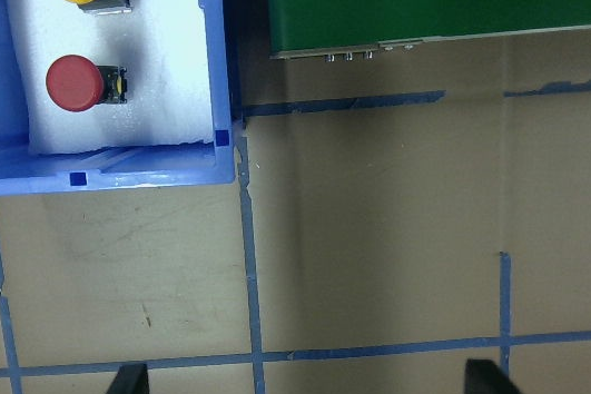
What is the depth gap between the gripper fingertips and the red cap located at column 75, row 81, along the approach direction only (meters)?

0.20 meters

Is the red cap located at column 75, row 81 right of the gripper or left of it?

left

